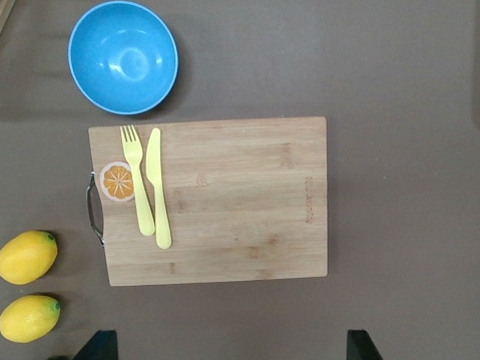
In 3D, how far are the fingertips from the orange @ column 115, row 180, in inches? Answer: Distance from the claw tips to the orange @ column 115, row 180 is estimated at 17.0 inches.
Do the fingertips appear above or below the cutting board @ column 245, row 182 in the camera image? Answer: In the camera image, the fingertips are below the cutting board @ column 245, row 182.
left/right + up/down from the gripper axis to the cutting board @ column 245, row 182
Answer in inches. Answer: In gripper coordinates, pointing the fingers straight at the cutting board @ column 245, row 182 calls for a shift of 0.3 inches to the left and 1.6 inches up.
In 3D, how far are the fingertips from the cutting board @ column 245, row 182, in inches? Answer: Distance from the claw tips to the cutting board @ column 245, row 182 is estimated at 15.5 inches.
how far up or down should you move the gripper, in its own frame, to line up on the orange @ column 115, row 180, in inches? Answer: For the arm to point straight at the orange @ column 115, row 180, its up/down shift in the end effector's frame is 1.8 inches up.
